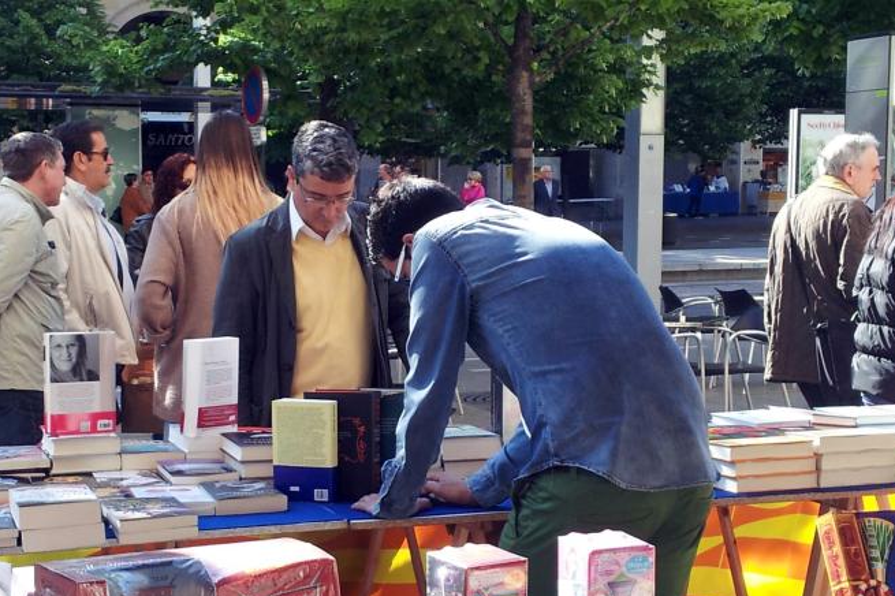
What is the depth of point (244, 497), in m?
3.81
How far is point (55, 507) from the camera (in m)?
3.54
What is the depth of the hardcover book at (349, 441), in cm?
387.5
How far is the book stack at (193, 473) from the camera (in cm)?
406.6
